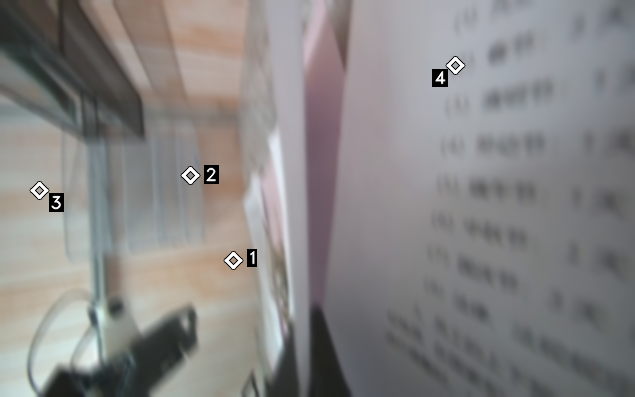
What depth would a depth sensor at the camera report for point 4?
62 mm
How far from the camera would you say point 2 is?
665 mm
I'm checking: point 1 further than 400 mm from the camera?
yes
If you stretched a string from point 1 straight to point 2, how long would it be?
310 mm
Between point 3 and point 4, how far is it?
986 mm
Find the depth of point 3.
638 mm
